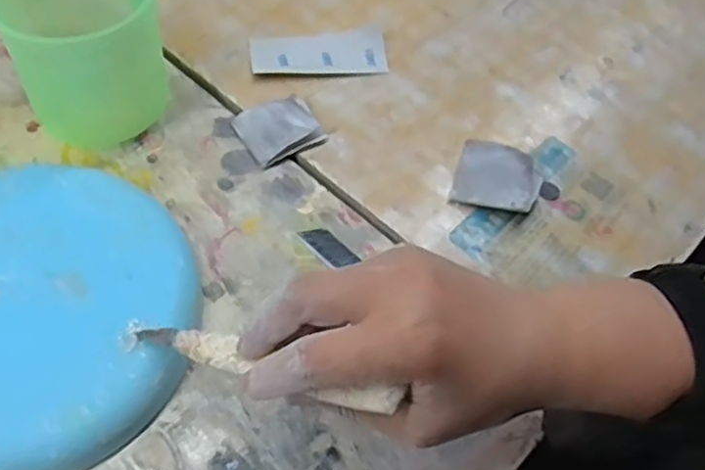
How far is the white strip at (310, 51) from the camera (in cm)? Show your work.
Edges: (250, 62), (386, 50)
Actual span ≈ 10.0 cm
Span in the image = √((386 - 250)² + (62 - 50)²) = 137 px
Focal length ≈ 700 px
Distance = focal length · actual span / span in the image = 700 · 10.0 / 137 = 51.1 cm
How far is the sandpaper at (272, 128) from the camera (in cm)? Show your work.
Edges: (243, 145), (311, 111)
Actual span ≈ 5.0 cm
Span in the image = √((311 - 243)² + (145 - 111)²) = 76 px
Distance = focal length · actual span / span in the image = 700 · 5.0 / 76 = 46.1 cm
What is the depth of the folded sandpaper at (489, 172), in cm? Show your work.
Edges: (455, 169), (541, 186)
Actual span ≈ 5.5 cm
Span in the image = √((541 - 455)² + (186 - 169)²) = 88 px
Distance = focal length · actual span / span in the image = 700 · 5.5 / 88 = 43.8 cm
